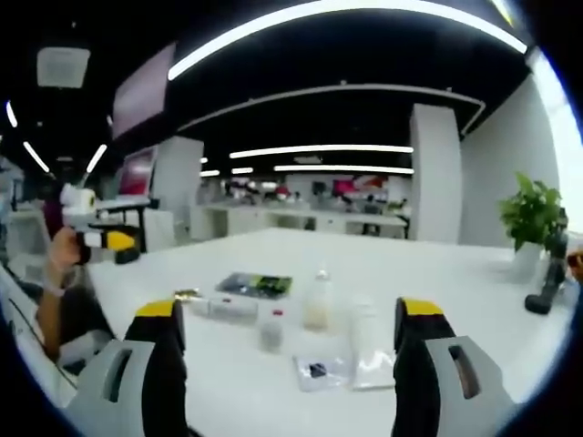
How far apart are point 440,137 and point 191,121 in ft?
16.02

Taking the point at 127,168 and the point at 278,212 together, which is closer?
the point at 127,168

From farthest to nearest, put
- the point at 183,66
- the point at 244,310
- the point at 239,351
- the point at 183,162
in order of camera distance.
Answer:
the point at 183,162
the point at 183,66
the point at 244,310
the point at 239,351

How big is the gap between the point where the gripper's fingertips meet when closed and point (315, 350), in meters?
0.16

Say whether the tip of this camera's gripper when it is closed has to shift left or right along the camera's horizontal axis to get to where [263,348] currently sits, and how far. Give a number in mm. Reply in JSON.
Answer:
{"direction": "left", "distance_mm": 47}

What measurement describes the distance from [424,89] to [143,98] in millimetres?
3042

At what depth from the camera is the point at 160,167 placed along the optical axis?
3966mm

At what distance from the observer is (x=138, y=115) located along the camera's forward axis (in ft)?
1.89

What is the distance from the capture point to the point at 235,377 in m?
0.16

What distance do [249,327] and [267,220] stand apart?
9.250ft

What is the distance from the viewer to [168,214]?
1.88 metres

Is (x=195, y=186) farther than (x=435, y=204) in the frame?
Yes

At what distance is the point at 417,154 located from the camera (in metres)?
2.34

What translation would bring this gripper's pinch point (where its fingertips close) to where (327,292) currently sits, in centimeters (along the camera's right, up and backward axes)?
(5.9, -8.6, -21.1)

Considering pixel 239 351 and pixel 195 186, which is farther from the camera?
pixel 195 186

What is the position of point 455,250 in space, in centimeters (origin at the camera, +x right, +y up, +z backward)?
(85.0, -17.3, -71.6)

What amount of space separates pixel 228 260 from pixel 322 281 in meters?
0.34

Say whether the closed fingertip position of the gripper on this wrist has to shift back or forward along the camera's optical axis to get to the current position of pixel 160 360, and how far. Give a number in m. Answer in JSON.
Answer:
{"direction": "back", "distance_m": 0.082}

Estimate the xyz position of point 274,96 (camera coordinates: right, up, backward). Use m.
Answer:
(-0.252, 2.002, -2.740)

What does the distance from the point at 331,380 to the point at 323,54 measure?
2.82 m

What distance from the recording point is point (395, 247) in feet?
2.77

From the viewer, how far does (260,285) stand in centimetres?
41.8

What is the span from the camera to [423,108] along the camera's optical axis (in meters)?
2.05

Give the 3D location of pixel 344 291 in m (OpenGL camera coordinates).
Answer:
(0.124, -0.169, -0.404)

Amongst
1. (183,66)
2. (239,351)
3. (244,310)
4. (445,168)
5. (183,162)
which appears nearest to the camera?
(239,351)

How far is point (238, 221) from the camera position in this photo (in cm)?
320.1

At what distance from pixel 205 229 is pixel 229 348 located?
3824 mm
